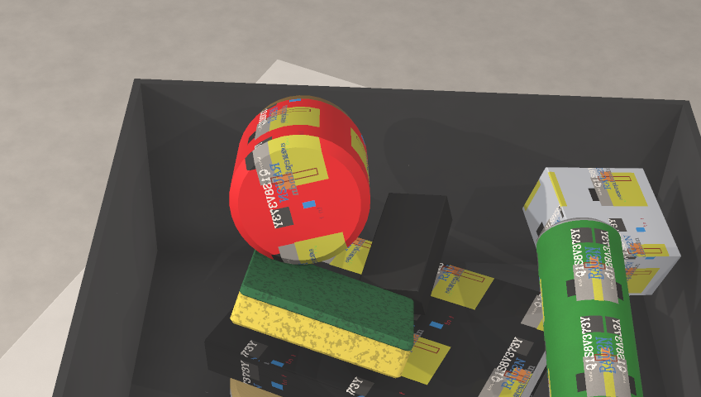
The point at (682, 341) sits 83.1 cm from the camera.
The jar near (301, 181) sits 73.1 cm from the camera.
The box near (409, 246) sits 79.7 cm from the camera.
